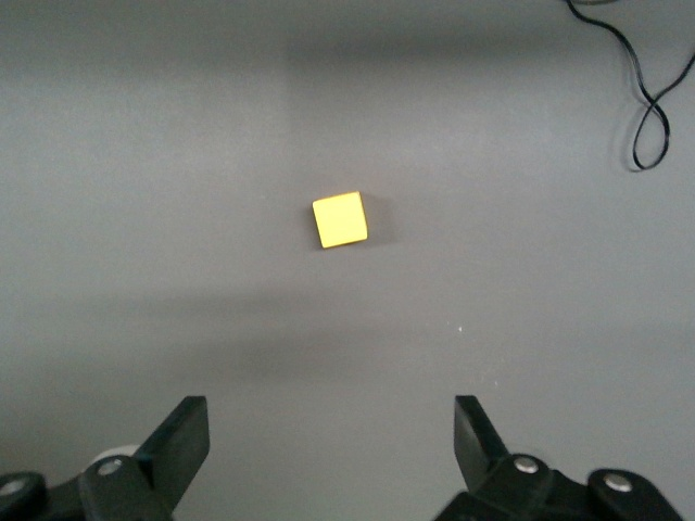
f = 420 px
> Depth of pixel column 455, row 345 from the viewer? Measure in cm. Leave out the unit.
52
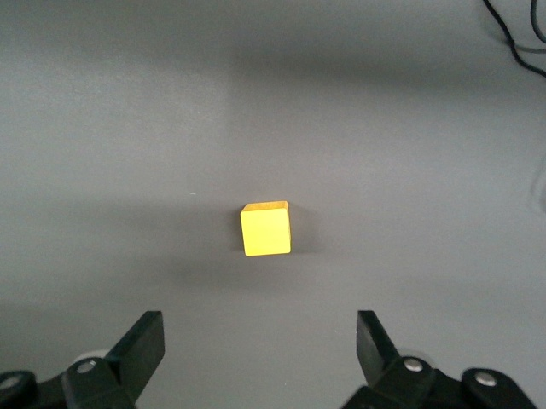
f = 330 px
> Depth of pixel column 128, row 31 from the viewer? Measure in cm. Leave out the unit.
37
